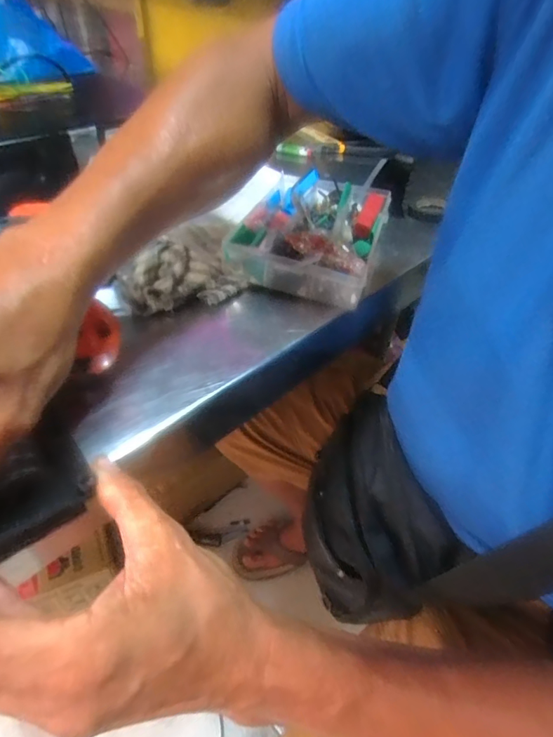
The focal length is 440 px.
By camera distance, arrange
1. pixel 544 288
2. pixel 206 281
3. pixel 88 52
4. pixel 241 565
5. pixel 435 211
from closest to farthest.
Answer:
pixel 544 288 < pixel 206 281 < pixel 435 211 < pixel 241 565 < pixel 88 52

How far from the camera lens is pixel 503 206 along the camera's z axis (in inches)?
9.45

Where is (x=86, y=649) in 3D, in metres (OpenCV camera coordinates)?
(-0.072, 0.106, 0.164)

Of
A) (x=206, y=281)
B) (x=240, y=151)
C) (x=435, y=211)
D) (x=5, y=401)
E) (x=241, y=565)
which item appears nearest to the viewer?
(x=5, y=401)

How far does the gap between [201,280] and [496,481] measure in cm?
27.5

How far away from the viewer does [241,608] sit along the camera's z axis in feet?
0.668

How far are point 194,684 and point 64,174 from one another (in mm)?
495

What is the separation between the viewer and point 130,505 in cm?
21.5

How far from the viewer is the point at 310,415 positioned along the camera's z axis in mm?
572

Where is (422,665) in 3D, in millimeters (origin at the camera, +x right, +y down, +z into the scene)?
(75, 152, 223)

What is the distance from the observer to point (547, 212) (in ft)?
0.722

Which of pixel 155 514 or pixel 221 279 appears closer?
pixel 155 514

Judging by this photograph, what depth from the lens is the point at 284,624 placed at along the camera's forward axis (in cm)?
21.3

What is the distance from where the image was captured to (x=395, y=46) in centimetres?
23.3

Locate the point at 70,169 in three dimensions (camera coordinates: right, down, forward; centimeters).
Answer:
(-22.7, -21.9, 47.9)

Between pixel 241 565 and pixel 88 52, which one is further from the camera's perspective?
pixel 88 52

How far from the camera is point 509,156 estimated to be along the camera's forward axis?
230 mm

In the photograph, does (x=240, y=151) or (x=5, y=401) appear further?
(x=240, y=151)

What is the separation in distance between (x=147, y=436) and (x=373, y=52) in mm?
259

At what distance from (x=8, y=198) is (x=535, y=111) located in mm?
480

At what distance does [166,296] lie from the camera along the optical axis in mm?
363

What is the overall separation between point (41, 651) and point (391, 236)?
1.554 ft

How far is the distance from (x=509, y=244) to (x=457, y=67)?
96mm
